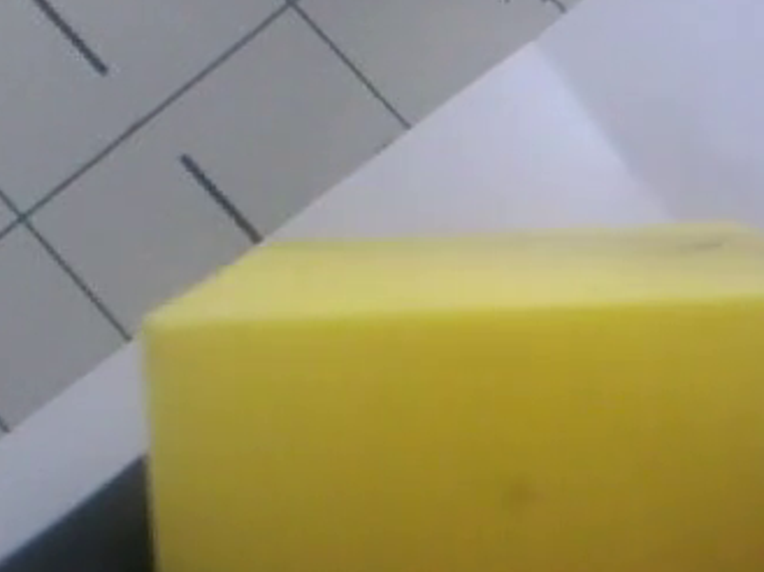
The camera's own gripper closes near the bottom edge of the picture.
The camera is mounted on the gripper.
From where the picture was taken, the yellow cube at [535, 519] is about 94 mm away.
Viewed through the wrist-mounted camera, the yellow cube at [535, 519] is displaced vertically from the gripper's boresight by 18 mm up.
